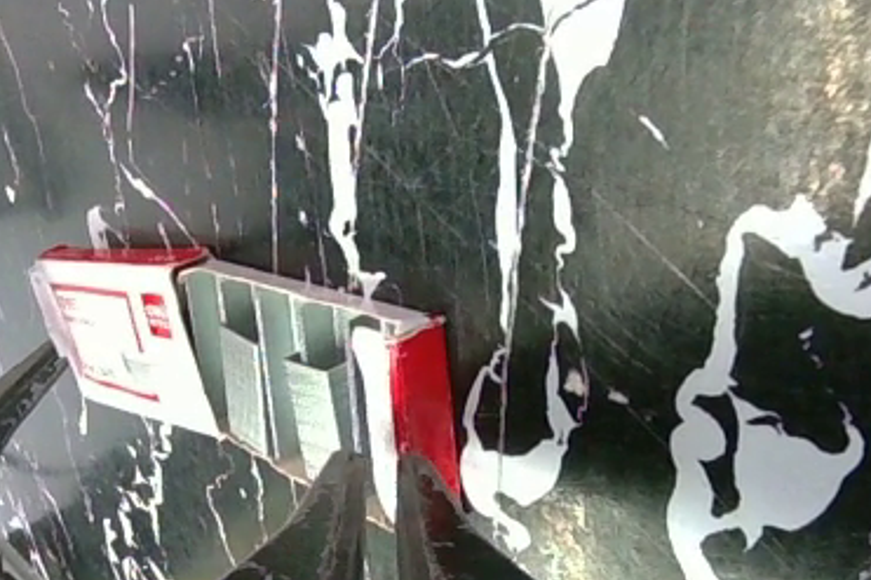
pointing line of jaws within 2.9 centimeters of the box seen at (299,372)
yes
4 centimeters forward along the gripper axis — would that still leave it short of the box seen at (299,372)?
no
